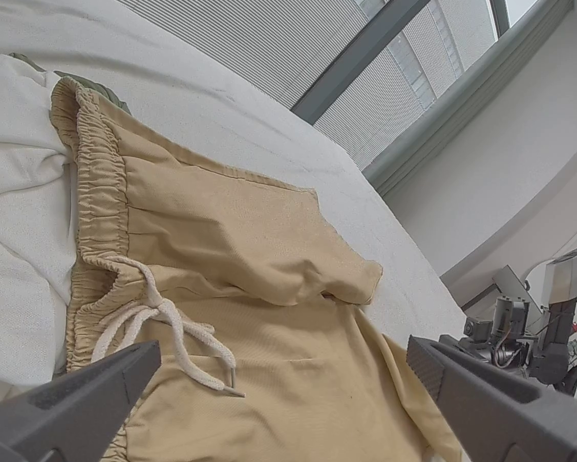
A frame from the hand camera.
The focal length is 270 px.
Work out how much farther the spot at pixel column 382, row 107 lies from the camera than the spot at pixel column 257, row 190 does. Roughly 44.8 inches.
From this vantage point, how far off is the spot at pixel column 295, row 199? Roughly 19.0 inches.
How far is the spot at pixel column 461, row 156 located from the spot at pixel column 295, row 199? I get 76.0 inches.
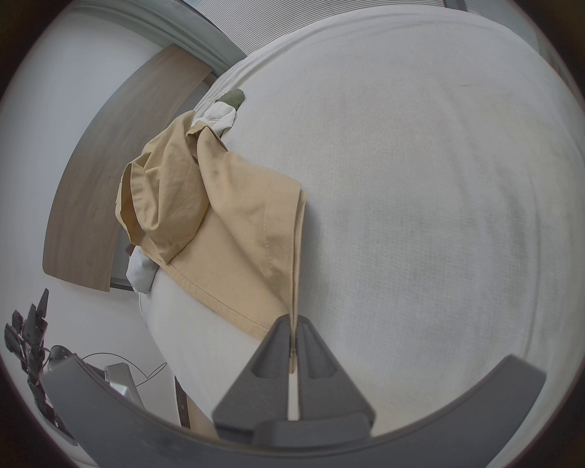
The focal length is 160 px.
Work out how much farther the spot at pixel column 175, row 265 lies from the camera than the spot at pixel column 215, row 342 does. Roughly 1.9 inches.
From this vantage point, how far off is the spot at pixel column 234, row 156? Roughly 5.8 inches.
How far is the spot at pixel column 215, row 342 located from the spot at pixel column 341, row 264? I get 6.2 inches.
